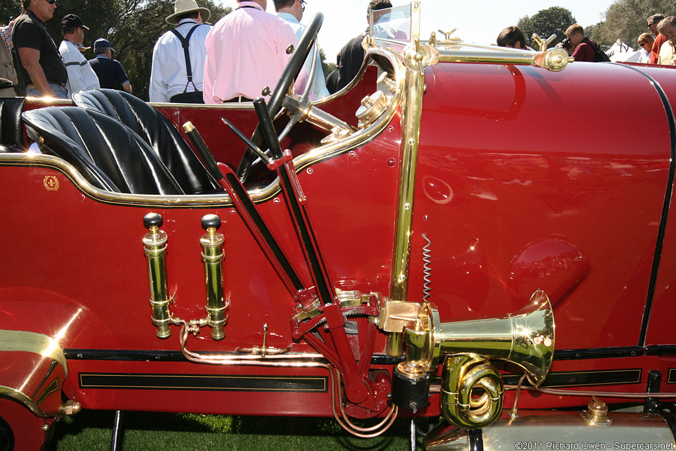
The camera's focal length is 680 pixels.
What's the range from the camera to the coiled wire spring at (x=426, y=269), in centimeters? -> 177.2 centimeters.
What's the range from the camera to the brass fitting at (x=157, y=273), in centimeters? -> 173.9 centimeters.
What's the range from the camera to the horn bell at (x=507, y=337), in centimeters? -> 165.6 centimeters.
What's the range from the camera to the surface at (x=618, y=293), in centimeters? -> 180.3 centimeters.
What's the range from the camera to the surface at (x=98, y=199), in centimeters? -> 175.5 centimeters.
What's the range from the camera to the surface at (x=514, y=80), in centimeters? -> 183.4 centimeters.
